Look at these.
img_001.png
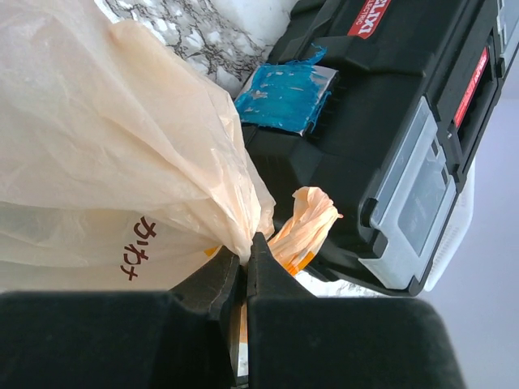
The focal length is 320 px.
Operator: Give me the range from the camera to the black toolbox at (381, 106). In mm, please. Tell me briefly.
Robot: Close to 229 mm.
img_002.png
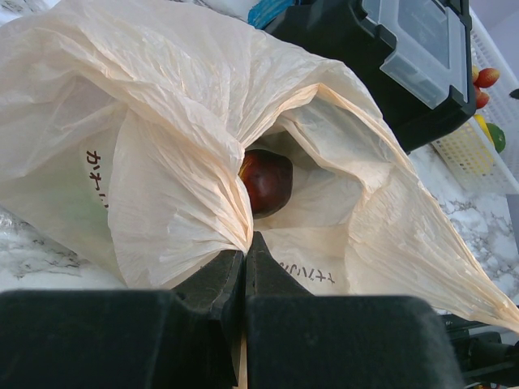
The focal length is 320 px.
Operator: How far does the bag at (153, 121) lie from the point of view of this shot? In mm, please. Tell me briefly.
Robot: 136 mm, roughly.
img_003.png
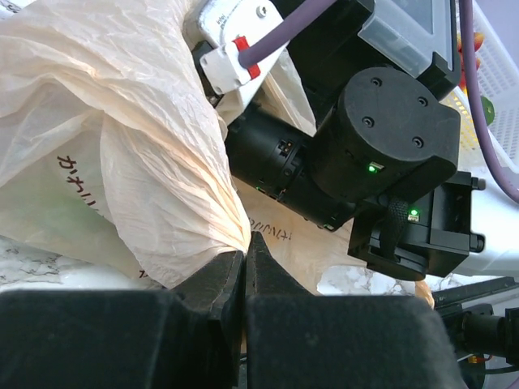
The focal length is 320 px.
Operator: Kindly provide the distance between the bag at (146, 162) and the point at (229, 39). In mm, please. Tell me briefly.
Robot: ~70 mm
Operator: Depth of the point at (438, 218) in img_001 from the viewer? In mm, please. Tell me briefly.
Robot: Close to 293 mm.
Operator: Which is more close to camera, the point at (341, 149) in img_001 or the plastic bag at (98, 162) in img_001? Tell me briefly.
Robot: The plastic bag at (98, 162) in img_001 sits closer.
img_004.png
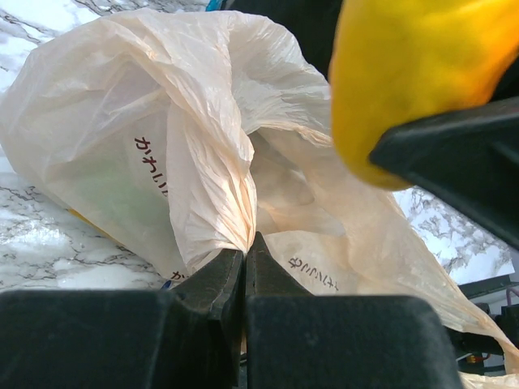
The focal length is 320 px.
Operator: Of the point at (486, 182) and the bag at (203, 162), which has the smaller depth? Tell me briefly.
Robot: The point at (486, 182) is closer.
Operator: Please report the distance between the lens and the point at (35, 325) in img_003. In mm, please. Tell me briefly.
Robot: The depth is 30 mm.
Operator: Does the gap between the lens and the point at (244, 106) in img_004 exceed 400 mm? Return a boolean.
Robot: False
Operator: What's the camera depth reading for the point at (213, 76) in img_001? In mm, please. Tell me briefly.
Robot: Roughly 341 mm.
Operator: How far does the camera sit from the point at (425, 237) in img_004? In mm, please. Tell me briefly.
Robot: 569 mm, roughly.
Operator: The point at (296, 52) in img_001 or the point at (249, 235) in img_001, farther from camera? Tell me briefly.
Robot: The point at (296, 52) in img_001 is farther.
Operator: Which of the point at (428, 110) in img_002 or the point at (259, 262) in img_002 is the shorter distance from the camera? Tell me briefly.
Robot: The point at (259, 262) in img_002 is in front.
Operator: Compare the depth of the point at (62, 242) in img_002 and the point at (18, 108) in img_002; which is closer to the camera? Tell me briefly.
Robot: Pretty sure it's the point at (18, 108) in img_002.
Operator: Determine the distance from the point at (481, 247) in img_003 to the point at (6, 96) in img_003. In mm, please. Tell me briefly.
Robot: Close to 280 mm.
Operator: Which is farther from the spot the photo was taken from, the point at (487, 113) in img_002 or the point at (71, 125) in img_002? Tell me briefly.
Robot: Probably the point at (487, 113) in img_002.
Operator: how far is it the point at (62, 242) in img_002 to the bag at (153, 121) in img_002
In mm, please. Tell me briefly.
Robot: 197 mm
